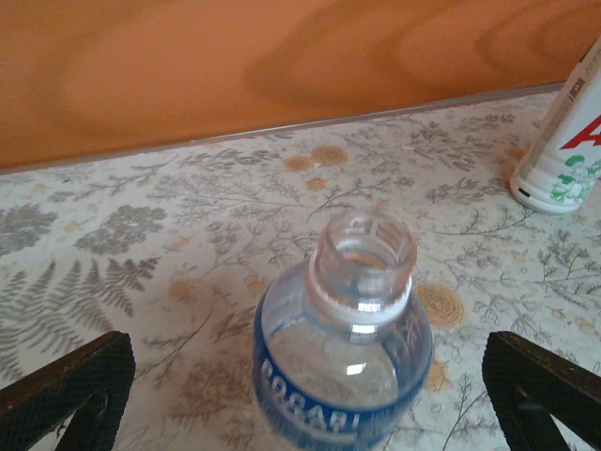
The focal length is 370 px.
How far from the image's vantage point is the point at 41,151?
1.322ft

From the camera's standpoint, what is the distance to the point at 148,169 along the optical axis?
37.6 cm

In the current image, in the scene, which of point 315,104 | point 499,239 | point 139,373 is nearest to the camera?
point 139,373

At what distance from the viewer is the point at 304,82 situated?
0.458m

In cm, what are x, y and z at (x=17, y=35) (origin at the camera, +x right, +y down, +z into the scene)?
(-25.9, -17.3, 33.1)

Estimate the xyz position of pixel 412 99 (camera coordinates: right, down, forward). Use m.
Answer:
(0.163, -0.183, 0.534)

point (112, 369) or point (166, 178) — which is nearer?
point (112, 369)

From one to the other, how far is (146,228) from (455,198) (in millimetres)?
293

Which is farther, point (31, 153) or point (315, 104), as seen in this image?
point (315, 104)

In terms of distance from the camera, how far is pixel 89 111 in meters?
0.393

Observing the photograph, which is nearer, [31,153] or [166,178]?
[166,178]

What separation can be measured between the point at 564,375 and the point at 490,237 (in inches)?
11.12

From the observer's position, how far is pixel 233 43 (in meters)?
0.400

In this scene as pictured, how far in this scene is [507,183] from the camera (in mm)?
382

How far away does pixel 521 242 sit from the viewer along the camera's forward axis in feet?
1.058

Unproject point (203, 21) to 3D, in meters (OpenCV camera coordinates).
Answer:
(-0.101, -0.210, 0.376)

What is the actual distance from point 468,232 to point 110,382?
1.027 ft

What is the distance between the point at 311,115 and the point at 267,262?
26.7cm

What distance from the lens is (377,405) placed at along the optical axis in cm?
10.8

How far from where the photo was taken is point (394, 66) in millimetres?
488

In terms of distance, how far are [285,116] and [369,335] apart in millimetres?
414

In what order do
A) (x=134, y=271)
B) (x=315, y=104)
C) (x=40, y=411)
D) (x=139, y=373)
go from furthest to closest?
(x=315, y=104), (x=134, y=271), (x=139, y=373), (x=40, y=411)

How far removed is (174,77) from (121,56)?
0.054 m
